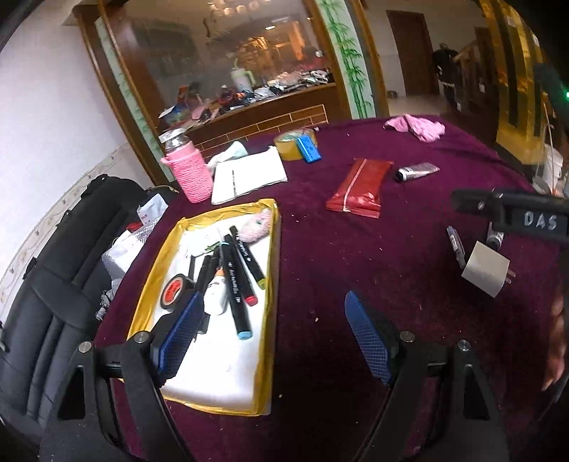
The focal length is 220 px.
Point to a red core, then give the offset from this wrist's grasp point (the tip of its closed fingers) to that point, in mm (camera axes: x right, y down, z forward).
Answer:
[174, 291], offset (-141, 48, 152)

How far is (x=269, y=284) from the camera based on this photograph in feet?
0.736

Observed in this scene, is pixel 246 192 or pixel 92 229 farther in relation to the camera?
pixel 92 229

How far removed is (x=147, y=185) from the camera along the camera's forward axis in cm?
161.2

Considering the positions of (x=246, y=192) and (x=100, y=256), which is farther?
(x=100, y=256)

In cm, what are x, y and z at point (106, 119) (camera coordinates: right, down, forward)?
(-139.3, -95.2, 123.0)

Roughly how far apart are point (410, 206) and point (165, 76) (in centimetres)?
168.2

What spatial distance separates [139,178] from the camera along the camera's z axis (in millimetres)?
1566

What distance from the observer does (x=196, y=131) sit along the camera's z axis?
1212 mm

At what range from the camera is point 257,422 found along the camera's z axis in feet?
0.492

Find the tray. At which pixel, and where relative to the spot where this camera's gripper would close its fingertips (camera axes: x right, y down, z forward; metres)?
(149, 284), offset (-0.181, 0.040, 0.147)

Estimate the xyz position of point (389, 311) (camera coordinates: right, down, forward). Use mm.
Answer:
(120, 80, 194)

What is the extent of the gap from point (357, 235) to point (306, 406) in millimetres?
220

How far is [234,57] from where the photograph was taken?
3.374ft

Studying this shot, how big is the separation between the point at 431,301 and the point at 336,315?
10.7 centimetres

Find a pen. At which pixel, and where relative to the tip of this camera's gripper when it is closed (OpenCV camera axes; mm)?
(457, 245), offset (228, -20, 70)

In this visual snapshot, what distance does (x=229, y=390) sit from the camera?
0.584 feet

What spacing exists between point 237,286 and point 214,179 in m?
0.362

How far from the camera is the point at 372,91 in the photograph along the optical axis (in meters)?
1.069

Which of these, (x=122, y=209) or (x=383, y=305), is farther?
(x=122, y=209)
